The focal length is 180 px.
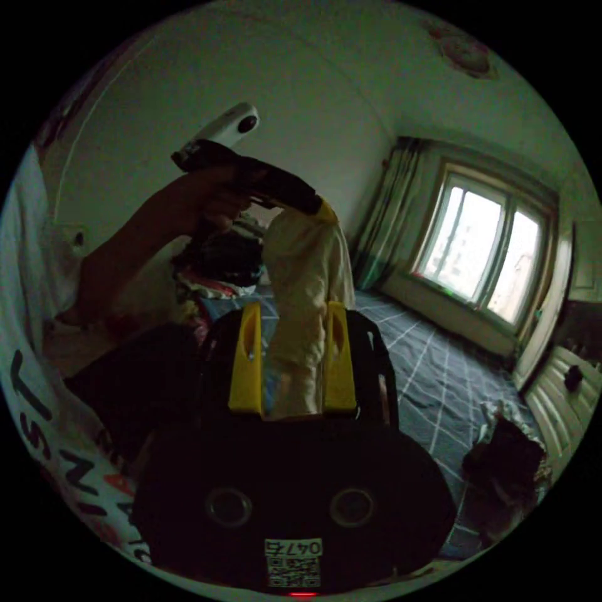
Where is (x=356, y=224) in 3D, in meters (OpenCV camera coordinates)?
(0.719, -1.079, 2.173)

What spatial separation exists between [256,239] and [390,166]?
236.8 centimetres

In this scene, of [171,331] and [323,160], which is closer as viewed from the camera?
[171,331]

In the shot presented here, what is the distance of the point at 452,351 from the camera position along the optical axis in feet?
4.019

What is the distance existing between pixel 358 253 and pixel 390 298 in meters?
0.733

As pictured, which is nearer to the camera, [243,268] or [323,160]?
[243,268]

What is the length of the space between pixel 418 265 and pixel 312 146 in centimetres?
195.5

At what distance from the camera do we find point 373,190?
2020mm

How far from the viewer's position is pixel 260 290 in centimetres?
107.0

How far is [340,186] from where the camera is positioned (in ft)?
5.630

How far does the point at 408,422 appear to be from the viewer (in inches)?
18.38

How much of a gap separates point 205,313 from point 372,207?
241.3 cm

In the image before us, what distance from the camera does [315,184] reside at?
1502 millimetres

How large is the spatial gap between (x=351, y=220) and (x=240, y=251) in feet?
5.906

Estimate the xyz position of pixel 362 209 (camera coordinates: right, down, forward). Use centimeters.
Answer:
(80.2, -127.7, 209.4)

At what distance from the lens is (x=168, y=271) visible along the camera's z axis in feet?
3.366

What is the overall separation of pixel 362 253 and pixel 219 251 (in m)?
1.885

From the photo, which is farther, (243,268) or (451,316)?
(451,316)

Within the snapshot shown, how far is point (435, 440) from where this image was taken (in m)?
0.395

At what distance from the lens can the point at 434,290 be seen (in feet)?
5.967

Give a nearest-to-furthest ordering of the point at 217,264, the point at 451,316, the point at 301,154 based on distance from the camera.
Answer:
the point at 217,264 → the point at 301,154 → the point at 451,316

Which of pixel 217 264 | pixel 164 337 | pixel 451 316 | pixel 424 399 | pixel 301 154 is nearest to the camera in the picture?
pixel 164 337

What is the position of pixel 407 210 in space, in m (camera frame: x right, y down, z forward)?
(1.368, -1.240, 1.886)
